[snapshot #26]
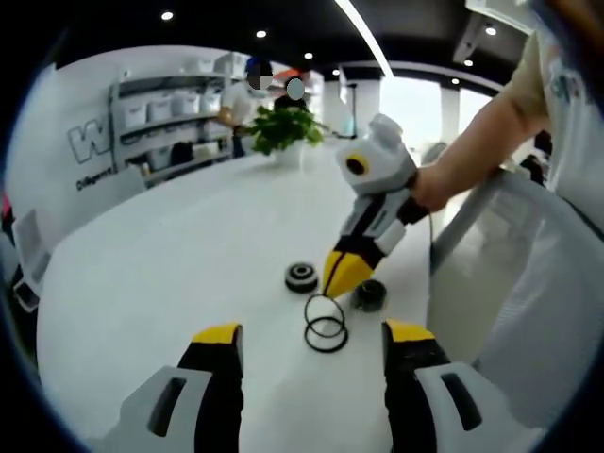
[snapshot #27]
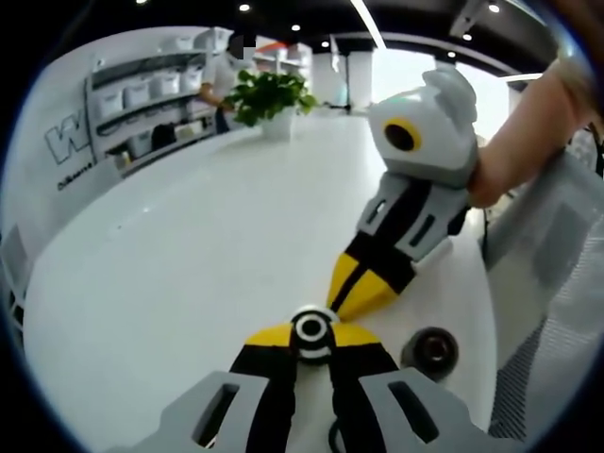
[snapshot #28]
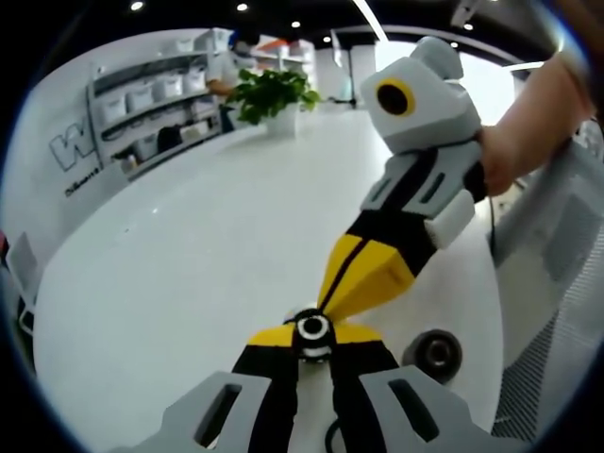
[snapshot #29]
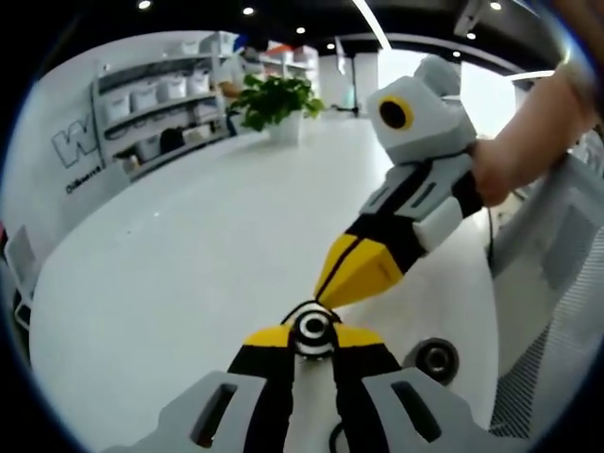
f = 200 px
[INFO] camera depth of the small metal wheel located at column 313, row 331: 12 cm
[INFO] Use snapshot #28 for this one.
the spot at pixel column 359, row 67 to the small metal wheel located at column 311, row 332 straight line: 552 cm
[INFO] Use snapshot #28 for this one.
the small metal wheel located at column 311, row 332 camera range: 11 cm
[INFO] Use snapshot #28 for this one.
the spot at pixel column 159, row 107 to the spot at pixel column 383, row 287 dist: 237 cm
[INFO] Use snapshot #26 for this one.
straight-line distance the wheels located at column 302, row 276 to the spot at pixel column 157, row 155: 233 cm
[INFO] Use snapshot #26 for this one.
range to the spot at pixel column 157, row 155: 161 cm
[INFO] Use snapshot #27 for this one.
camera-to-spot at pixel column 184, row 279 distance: 18 cm
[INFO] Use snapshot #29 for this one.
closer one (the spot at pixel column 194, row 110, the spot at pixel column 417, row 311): the spot at pixel column 417, row 311
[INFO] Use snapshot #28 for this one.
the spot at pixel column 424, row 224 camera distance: 9 cm
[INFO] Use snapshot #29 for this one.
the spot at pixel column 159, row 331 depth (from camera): 14 cm
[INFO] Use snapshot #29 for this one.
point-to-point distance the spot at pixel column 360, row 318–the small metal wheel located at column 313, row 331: 5 cm
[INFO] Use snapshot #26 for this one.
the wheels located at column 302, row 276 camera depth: 24 cm
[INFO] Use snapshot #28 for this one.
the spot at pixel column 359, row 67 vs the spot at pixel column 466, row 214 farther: the spot at pixel column 359, row 67
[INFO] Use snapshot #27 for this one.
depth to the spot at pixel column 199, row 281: 18 cm
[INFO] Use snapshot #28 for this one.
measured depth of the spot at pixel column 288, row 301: 16 cm
